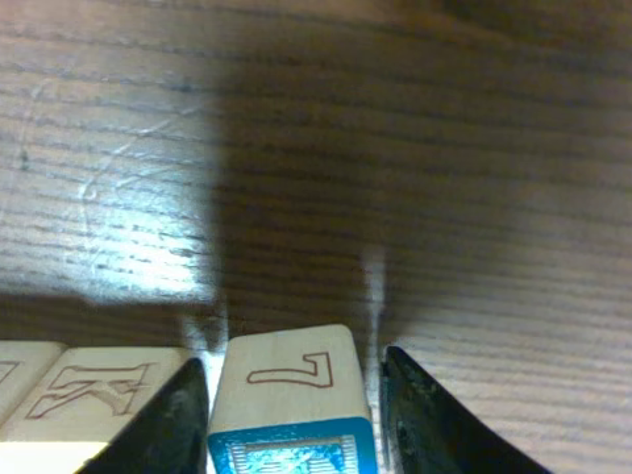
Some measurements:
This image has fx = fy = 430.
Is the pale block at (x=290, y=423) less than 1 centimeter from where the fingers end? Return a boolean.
false

